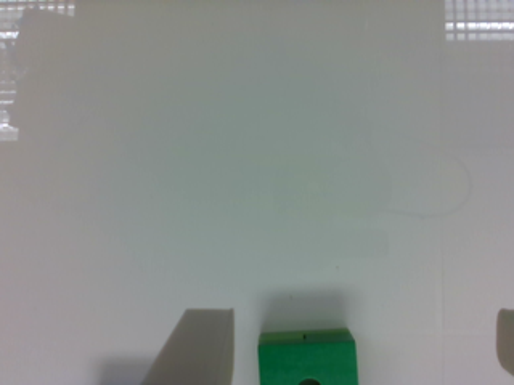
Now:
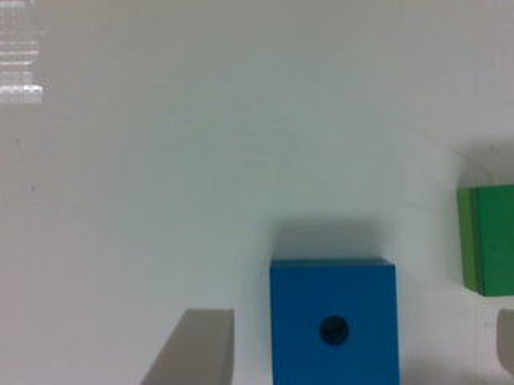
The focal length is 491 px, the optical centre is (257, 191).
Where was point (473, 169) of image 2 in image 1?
[274, 315]
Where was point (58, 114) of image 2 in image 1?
out of view
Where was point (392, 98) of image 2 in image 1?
[205, 250]
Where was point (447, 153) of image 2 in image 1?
[252, 300]
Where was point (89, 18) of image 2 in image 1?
out of view
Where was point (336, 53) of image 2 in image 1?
[156, 210]
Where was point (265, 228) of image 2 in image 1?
[91, 366]
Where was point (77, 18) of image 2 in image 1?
out of view
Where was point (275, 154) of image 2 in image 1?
[101, 299]
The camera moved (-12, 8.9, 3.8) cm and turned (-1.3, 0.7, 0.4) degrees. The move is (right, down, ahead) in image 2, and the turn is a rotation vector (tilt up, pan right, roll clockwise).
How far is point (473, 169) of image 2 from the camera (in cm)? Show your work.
Same point in image 1: (274, 315)
Lens distortion: small
With the camera's turn undone = (274, 315) rotated by (1.3, -0.7, -0.4) degrees = (269, 303)
Disparity in x = 269 − 473 = -204 px
Pixels from centre = 269 − 257 = 12 px
Depth = (focal length × move right − pixels from centre × move ahead) ÷ disparity = (491 × (-12) − 12 × 3.8) ÷ (-204) = (-5892 − 45.6) ÷ (-204) = -5937.6 ÷ (-204) = 29.1 cm
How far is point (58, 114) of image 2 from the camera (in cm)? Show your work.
Same point in image 1: out of view, so can't triangulate
Depth by eye ≈ 30.3 cm
